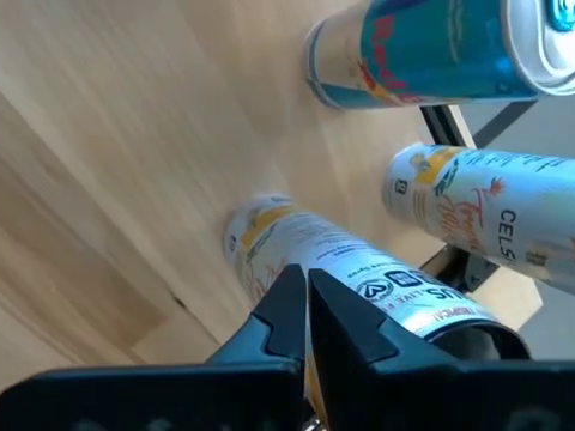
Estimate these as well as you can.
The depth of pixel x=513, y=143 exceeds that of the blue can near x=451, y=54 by 139.0cm.
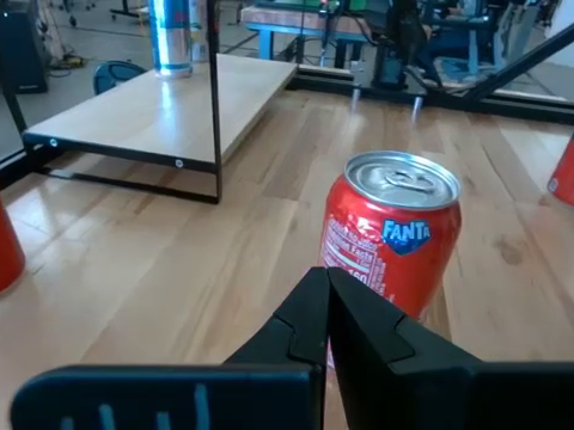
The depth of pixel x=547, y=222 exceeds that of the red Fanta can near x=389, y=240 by 22.2cm.
